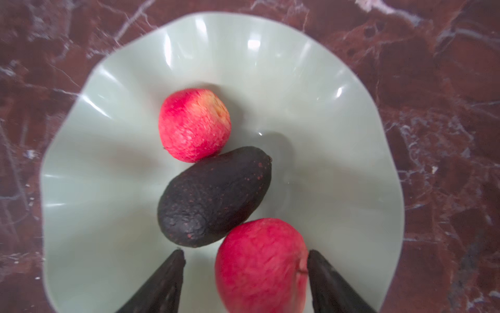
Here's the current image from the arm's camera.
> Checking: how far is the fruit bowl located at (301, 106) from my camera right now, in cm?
The fruit bowl located at (301, 106) sits about 13.2 centimeters away.
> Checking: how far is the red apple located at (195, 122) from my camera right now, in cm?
The red apple located at (195, 122) sits about 12.1 centimeters away.
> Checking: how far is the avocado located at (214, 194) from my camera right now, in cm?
The avocado located at (214, 194) sits about 11.4 centimeters away.
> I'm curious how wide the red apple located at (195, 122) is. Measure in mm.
Roughly 53 millimeters.
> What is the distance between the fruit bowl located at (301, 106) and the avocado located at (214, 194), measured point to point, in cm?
I'd say 8.7 centimeters.
